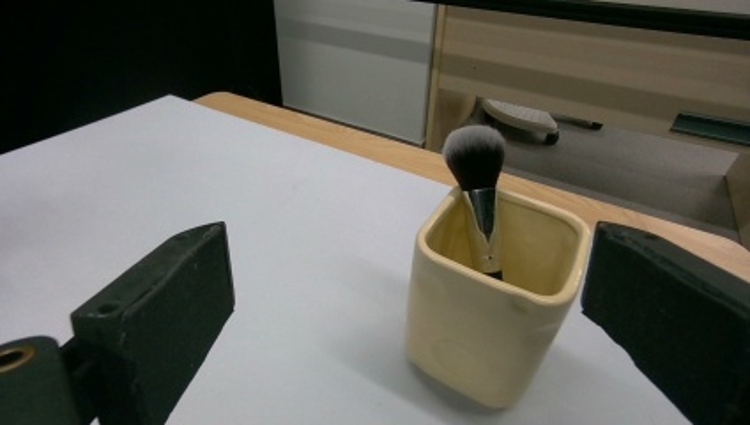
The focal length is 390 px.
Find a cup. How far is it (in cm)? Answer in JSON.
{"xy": [490, 333], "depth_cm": 19.1}
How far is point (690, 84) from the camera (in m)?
1.06
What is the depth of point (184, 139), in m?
0.52
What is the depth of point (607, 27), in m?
1.09
